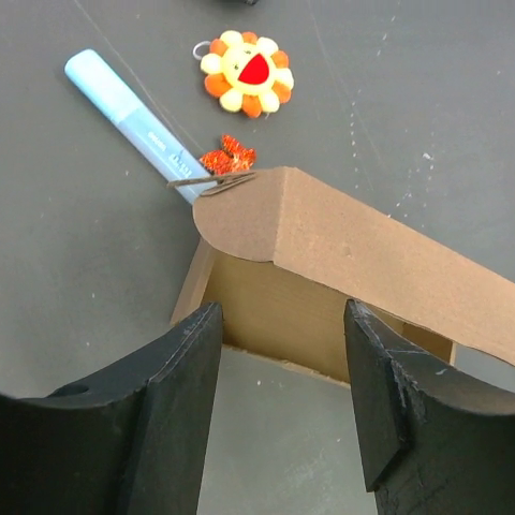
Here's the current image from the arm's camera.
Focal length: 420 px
How far off is the box near (289, 247) from the light blue marker near (86, 69) in millimeters?
=> roughly 197 mm
Is the breadth of the light blue marker near (86, 69) smaller than 54 mm? (yes/no)
=> yes
What's the physical length of the light blue marker near (86, 69) in millimeters?
=> roughly 99 mm
For the box near (289, 247) and the light blue marker near (86, 69), which is farther from the camera?
=> the light blue marker
